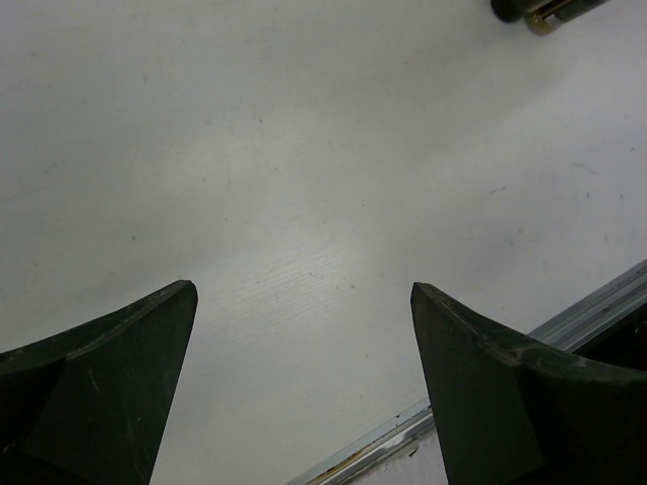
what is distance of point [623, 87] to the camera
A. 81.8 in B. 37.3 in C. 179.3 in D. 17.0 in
D. 17.0 in
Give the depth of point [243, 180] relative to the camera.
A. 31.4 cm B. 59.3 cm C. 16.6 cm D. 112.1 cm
A. 31.4 cm
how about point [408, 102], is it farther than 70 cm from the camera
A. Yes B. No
B. No
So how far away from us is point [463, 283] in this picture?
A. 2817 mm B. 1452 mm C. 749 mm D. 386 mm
D. 386 mm
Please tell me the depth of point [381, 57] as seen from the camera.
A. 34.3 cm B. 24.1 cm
A. 34.3 cm
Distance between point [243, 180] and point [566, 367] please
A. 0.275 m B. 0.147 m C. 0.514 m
A. 0.275 m
